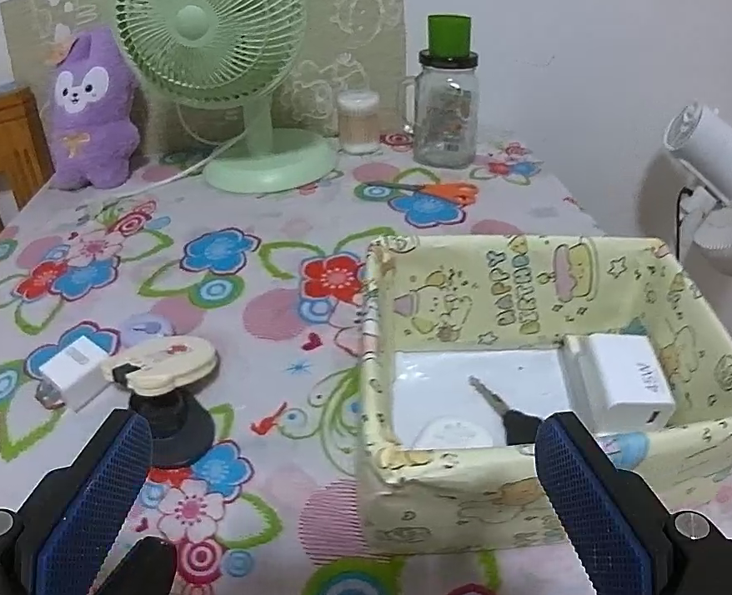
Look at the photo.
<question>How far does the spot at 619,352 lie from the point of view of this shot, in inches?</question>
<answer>about 11.0 in</answer>
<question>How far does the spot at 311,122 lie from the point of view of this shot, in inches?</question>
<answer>about 28.0 in</answer>
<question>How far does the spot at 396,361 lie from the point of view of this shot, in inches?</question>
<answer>about 13.4 in</answer>
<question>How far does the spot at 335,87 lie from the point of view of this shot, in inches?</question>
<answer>about 26.9 in</answer>
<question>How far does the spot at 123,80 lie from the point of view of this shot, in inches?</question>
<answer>about 22.7 in</answer>
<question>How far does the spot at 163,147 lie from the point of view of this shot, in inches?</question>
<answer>about 27.7 in</answer>
